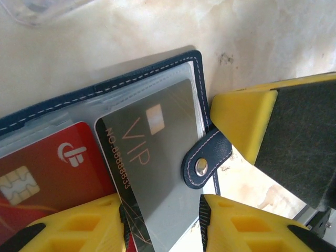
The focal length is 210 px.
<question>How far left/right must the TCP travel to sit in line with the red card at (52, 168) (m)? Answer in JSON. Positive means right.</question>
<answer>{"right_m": -0.041}</answer>
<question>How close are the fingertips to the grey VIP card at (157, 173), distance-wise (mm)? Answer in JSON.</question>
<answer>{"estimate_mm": 15}</answer>
